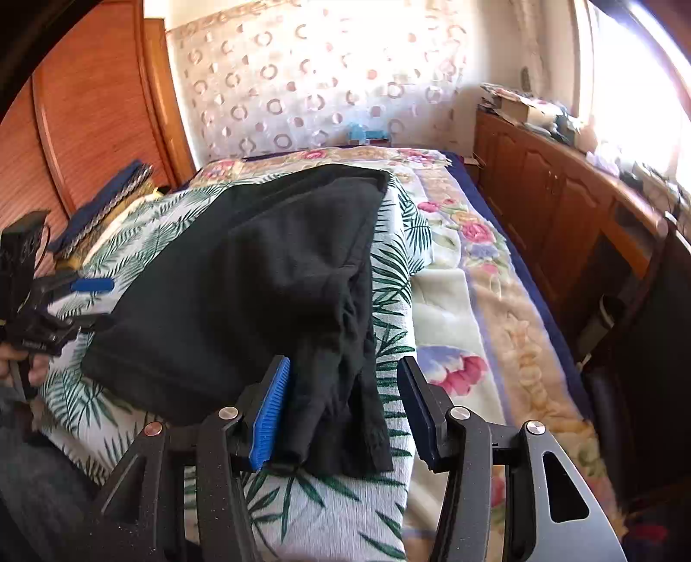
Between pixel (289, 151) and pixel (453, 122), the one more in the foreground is pixel (453, 122).
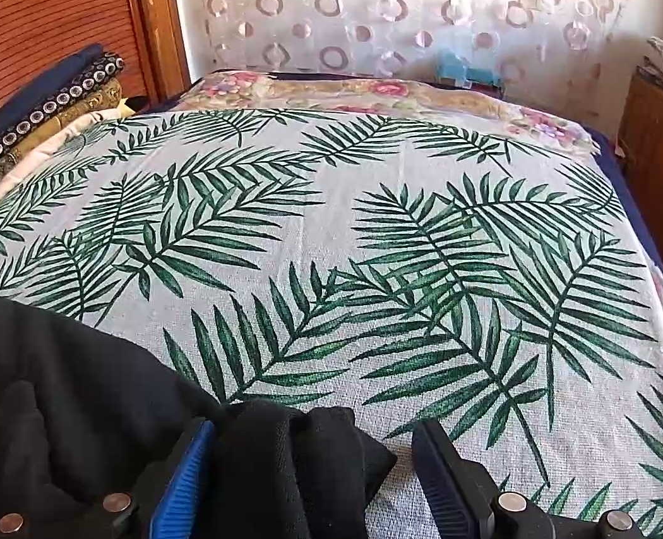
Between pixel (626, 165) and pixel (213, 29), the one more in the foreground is pixel (626, 165).
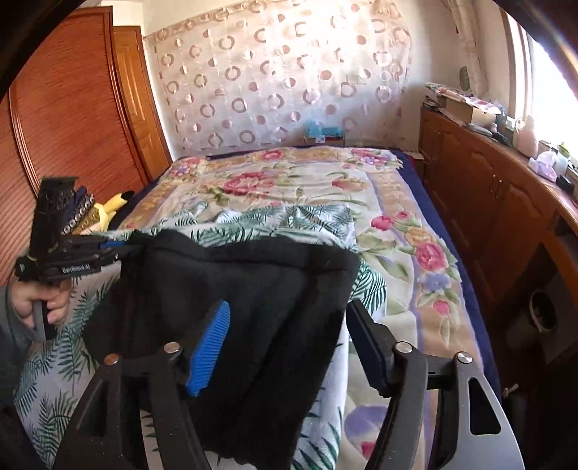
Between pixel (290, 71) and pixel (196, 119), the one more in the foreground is pixel (290, 71).
